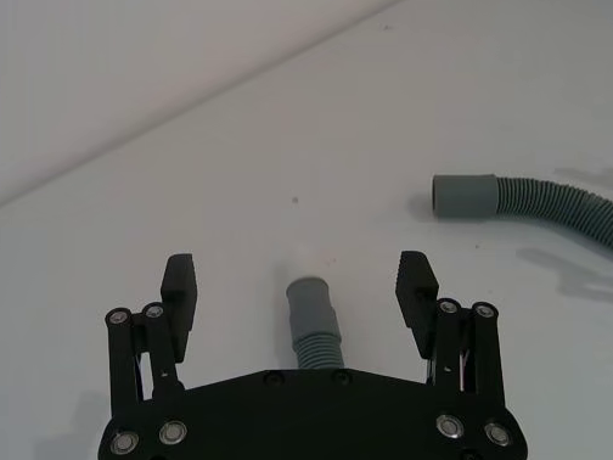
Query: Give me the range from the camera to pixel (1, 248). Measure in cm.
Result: Pixel (1, 248) sits about 34.9cm away.
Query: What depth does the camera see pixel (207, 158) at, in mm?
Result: 419mm or so.
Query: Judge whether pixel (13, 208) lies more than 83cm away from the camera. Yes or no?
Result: No.
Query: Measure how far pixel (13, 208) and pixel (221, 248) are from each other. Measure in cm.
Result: 17.9cm or so.
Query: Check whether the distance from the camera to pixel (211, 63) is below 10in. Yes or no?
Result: No.
